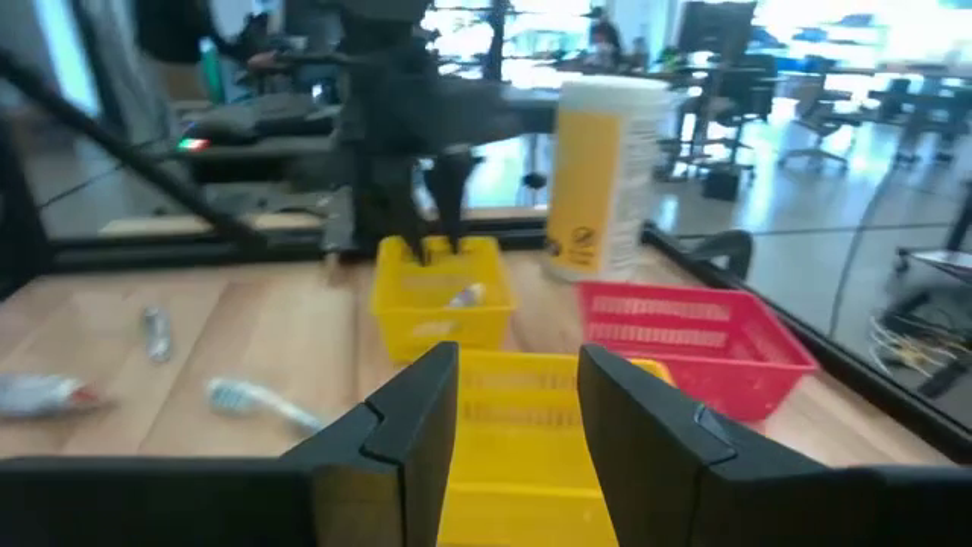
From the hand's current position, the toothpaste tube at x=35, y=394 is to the left.
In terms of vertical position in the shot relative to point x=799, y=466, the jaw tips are further up.
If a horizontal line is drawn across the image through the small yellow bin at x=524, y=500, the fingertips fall above it.
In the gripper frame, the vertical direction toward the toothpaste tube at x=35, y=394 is down.
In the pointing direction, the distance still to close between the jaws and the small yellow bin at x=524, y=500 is 7 centimeters.
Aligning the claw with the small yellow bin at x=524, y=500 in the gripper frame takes 1 centimeter right and 11 centimeters down.
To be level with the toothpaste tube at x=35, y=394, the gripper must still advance 18 centimeters.
